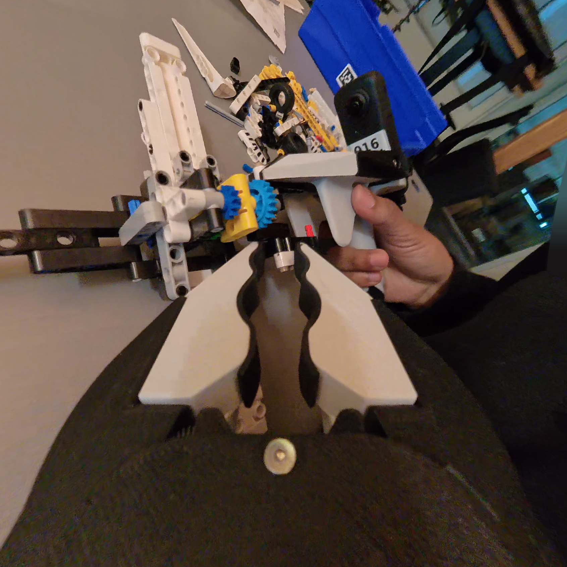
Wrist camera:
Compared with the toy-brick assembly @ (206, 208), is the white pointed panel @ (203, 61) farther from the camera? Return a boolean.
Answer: true
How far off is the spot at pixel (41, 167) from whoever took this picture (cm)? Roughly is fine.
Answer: It's about 14 cm away.
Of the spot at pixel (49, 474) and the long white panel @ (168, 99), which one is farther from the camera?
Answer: My answer is the long white panel @ (168, 99).
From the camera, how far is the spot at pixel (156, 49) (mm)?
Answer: Close to 143 mm.
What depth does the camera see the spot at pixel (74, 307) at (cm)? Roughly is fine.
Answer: 13 cm, roughly.
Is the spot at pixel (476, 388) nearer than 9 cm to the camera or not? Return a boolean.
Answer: false
